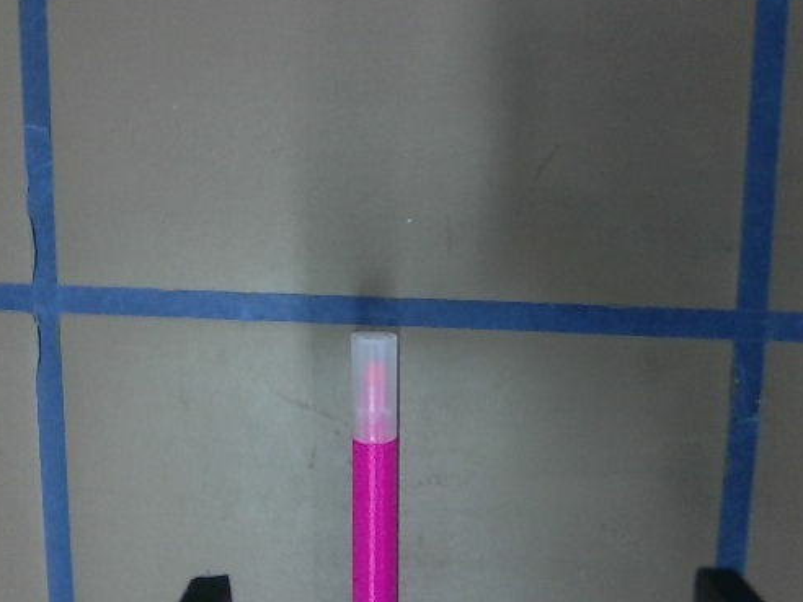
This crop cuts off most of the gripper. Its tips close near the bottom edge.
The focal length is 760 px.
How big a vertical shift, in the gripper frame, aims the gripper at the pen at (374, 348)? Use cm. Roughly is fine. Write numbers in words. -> Up by four centimetres
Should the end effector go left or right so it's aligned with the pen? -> Left
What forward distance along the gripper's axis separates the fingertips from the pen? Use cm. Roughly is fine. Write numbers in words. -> Ten centimetres
